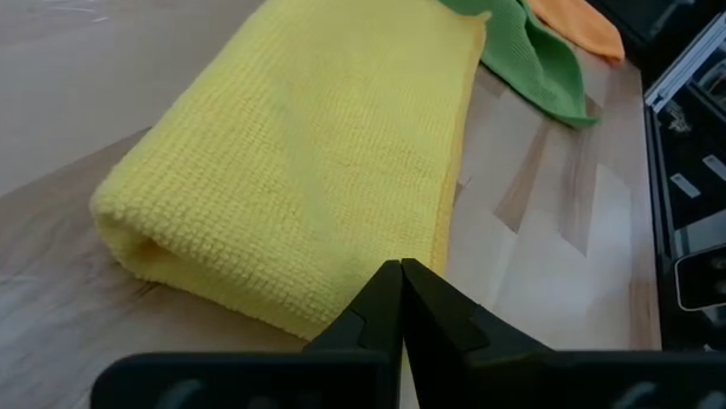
the surface at x=519, y=390 distance to camera	1.6 inches
farther from camera (the surface at x=473, y=291 vs the surface at x=276, y=116)	The surface at x=473, y=291
measured depth of the surface at x=711, y=258	8.1 inches
